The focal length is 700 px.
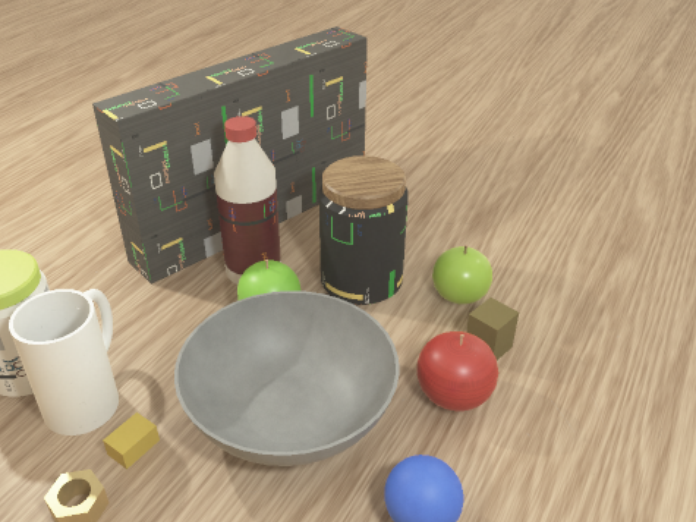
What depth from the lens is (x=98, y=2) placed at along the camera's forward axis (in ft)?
5.102

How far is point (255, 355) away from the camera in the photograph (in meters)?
0.644

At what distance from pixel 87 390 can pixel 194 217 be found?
0.243m

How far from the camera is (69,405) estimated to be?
56.5cm

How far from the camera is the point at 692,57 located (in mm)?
1256

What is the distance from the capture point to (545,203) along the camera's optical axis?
882 millimetres

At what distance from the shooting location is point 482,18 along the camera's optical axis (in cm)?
143.5

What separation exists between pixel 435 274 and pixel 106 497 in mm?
369

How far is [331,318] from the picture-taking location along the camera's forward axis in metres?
0.647

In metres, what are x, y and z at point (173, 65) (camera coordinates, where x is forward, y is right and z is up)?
(1.249, -0.317, 0.356)

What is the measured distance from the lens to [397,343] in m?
0.681

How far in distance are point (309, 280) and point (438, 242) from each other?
0.162 m

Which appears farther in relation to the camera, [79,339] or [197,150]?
[197,150]

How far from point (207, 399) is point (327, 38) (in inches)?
17.17

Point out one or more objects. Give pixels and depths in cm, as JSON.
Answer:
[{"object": "box", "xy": [188, 141], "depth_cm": 69.5}, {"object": "mug", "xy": [68, 361], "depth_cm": 53.9}, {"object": "bowl", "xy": [286, 377], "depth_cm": 63.8}]

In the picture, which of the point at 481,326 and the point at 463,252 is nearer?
the point at 481,326

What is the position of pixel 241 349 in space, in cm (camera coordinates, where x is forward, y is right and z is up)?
(64.0, -9.8, -8.2)

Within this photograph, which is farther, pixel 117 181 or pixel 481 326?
pixel 117 181
